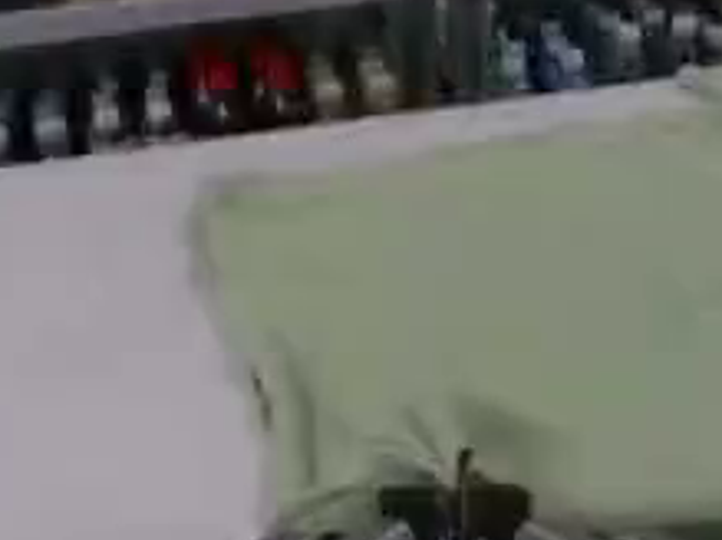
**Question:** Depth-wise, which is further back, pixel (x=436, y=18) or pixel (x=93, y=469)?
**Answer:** pixel (x=436, y=18)

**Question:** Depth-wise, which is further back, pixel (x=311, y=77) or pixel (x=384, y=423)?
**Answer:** pixel (x=311, y=77)

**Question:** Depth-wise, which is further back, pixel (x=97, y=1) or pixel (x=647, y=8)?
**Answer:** pixel (x=647, y=8)

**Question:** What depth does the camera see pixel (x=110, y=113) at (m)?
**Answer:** ~1.42 meters

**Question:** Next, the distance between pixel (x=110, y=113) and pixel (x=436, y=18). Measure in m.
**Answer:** ~0.44 meters

